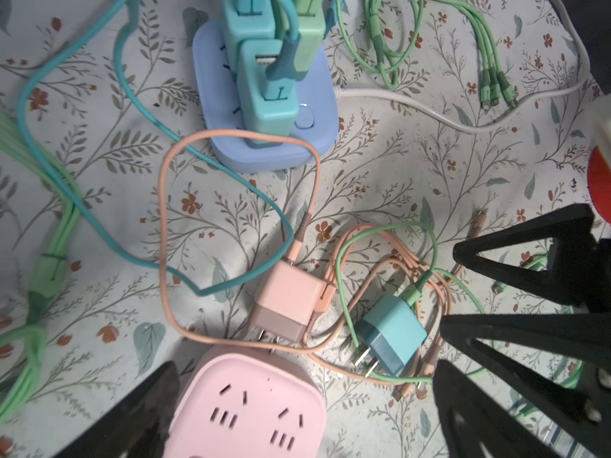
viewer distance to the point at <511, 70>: 11.7 in
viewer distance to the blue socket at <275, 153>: 7.1 in
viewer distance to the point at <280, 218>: 8.3 in
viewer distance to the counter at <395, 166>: 9.6 in
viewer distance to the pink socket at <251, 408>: 6.6 in
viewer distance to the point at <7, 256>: 6.3 in
